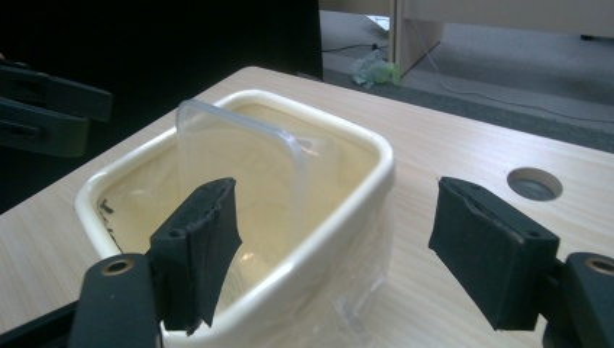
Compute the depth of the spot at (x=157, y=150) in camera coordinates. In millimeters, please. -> 229mm
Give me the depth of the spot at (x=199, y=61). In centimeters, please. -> 114.1cm
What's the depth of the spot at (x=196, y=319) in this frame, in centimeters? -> 7.2cm
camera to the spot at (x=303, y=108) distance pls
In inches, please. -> 9.3in
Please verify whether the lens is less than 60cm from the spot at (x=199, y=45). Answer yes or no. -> No
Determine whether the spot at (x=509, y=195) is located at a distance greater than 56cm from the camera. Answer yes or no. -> No
